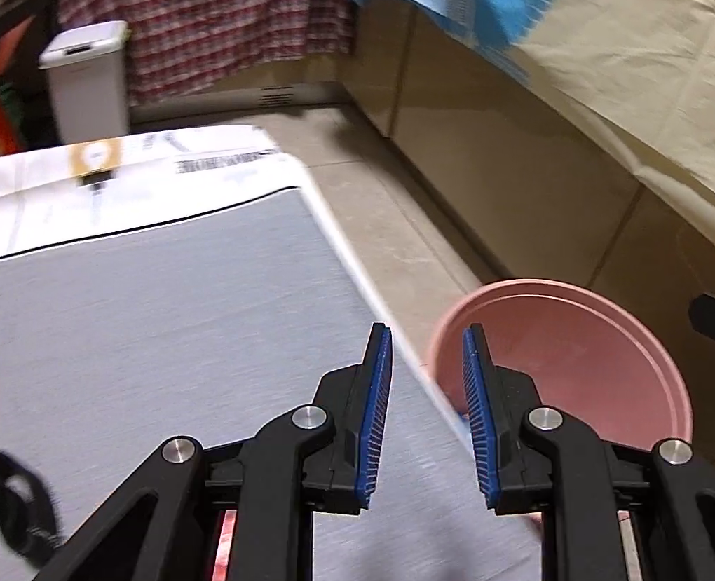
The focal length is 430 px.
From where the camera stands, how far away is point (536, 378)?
1.559ft

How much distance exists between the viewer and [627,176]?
1.365 feet

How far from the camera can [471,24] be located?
519 millimetres

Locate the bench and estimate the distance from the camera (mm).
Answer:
[113,332], 277 mm

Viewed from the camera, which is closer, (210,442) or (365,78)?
(210,442)

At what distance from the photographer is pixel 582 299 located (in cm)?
40.0

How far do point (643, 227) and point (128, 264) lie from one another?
52.8 centimetres

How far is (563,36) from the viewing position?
1.223ft

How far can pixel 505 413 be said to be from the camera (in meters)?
0.08

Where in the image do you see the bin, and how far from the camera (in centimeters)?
(604,332), 39.7 centimeters

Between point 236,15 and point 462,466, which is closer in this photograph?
point 462,466

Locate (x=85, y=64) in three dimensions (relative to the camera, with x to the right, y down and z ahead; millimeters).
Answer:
(-593, -428, 679)

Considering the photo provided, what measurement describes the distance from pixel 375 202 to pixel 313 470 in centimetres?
90.9

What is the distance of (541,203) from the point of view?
569 mm

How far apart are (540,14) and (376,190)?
62.1 cm

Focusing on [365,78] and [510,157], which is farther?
[365,78]

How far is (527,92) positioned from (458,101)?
0.18 m

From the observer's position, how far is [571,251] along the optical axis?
53.7 cm

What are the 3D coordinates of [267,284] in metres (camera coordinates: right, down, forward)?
(-0.067, -0.003, 0.319)
